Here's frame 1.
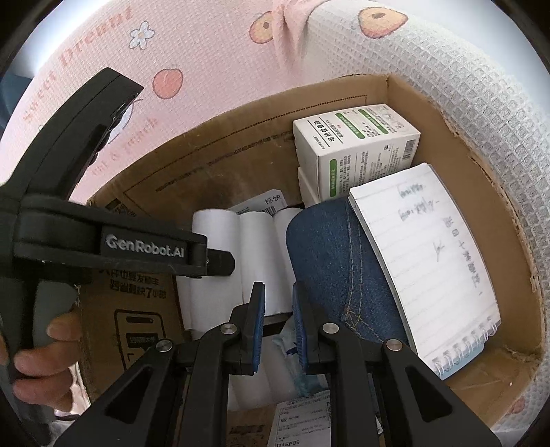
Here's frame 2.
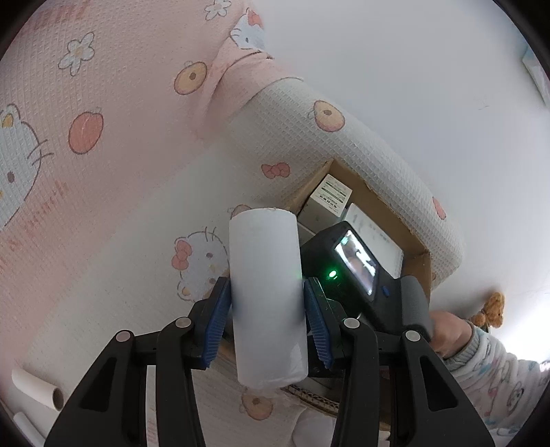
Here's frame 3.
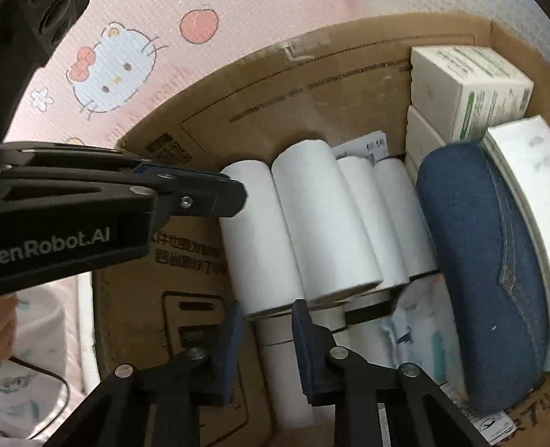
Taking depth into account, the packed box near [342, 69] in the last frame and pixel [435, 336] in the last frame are 195 millimeters apart.
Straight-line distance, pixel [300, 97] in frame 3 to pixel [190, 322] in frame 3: 153 millimeters.
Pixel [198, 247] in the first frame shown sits 112 millimeters from the camera.
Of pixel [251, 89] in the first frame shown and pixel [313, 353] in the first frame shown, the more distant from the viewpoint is pixel [251, 89] in the first frame shown.
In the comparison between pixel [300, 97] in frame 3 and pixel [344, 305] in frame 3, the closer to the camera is pixel [300, 97] in frame 3.
